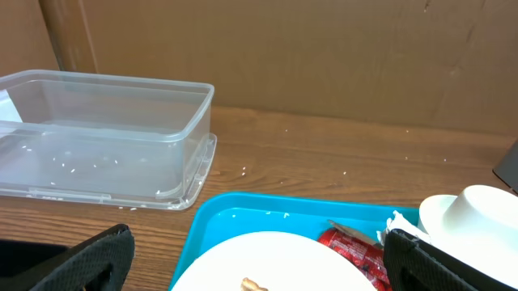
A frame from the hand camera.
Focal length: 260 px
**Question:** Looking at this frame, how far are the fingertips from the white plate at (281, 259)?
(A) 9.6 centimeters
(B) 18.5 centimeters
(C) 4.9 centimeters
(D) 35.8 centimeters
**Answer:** (B)

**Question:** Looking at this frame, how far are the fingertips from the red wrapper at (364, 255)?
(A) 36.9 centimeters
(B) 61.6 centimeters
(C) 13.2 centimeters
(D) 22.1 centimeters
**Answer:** (D)

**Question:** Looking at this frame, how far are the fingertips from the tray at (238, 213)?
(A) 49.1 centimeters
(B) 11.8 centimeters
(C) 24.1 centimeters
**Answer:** (C)

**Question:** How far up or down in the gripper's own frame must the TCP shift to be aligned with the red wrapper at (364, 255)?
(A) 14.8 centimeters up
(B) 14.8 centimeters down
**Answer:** (B)

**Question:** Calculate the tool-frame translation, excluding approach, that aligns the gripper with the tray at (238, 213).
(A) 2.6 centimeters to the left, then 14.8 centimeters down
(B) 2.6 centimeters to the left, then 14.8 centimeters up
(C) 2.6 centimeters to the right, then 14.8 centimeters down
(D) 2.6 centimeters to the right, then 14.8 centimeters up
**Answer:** (A)

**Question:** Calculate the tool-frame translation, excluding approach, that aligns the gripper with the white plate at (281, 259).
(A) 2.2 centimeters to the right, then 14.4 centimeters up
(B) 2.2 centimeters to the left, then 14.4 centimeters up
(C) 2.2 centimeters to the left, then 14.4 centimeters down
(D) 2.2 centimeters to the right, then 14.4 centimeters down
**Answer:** (D)

